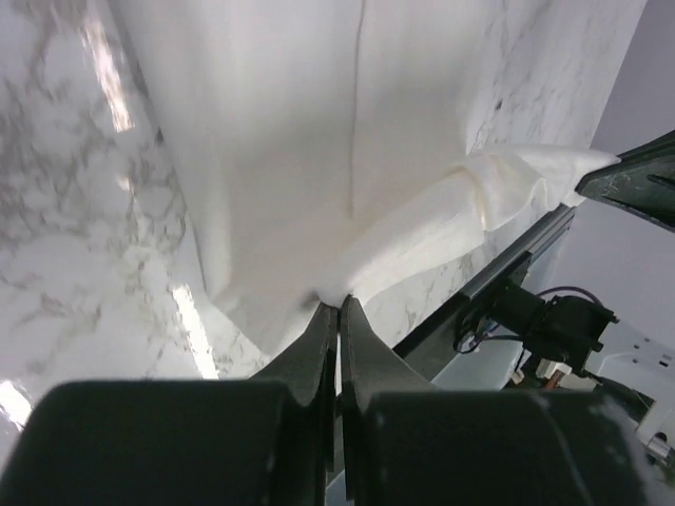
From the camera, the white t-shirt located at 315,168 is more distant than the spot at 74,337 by 0.059 meters.
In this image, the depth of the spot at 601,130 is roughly 0.685 meters.
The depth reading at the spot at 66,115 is 0.138 meters.
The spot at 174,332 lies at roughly 0.215 meters from the camera.
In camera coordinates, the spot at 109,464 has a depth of 0.030 meters.
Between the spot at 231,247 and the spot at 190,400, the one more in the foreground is the spot at 190,400.
